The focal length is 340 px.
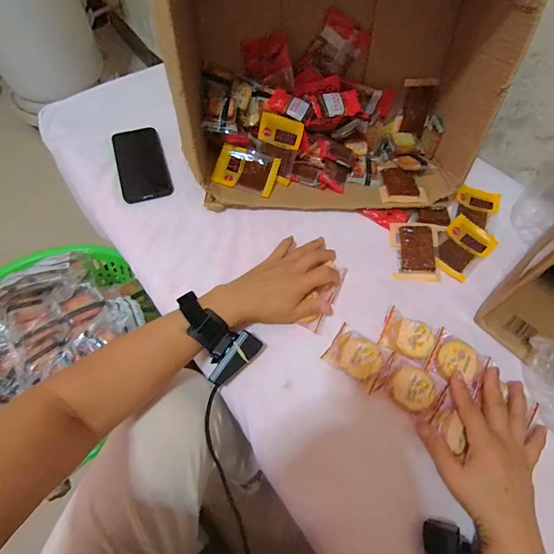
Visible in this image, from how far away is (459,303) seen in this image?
460 mm

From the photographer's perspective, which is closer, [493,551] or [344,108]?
[493,551]

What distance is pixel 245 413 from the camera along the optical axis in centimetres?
39.3

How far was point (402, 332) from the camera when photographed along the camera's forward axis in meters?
0.43

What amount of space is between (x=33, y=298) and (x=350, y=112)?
550mm

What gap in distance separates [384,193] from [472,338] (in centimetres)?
24.6

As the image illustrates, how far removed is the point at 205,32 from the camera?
1.605 ft

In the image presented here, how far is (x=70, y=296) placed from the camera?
504 millimetres

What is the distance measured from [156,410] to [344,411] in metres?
0.21

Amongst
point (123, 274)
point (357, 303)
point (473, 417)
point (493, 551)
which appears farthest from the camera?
point (123, 274)

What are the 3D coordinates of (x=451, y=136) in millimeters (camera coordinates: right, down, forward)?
(268, -216, 517)

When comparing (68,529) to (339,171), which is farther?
(339,171)

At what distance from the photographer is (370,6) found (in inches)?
18.81

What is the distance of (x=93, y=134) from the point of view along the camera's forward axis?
58.5 cm

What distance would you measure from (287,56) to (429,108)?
249 millimetres

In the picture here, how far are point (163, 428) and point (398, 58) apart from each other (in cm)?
61.5

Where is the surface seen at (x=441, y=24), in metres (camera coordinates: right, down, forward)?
(0.241, -0.369, 0.494)

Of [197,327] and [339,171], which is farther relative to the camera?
[339,171]

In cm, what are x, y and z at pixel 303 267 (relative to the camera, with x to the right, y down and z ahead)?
(3.4, -1.2, 42.9)

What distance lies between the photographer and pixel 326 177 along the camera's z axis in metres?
0.54

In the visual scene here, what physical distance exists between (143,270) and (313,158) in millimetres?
316

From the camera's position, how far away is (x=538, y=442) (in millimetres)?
363

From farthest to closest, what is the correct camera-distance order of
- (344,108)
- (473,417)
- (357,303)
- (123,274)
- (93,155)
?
1. (123,274)
2. (93,155)
3. (344,108)
4. (357,303)
5. (473,417)
